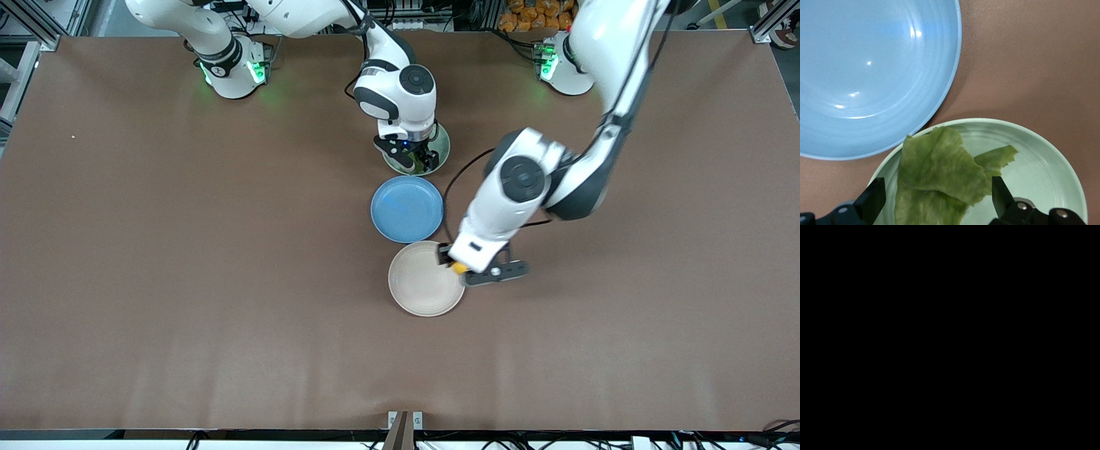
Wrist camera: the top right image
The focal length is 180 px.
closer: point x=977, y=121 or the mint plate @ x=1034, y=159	Point x=977, y=121.
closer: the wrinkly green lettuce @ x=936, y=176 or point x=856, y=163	The wrinkly green lettuce @ x=936, y=176.
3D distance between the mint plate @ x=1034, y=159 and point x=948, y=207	8.6 cm.
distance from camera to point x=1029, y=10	15.5 cm.
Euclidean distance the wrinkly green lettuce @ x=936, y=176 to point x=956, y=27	11.5 cm.
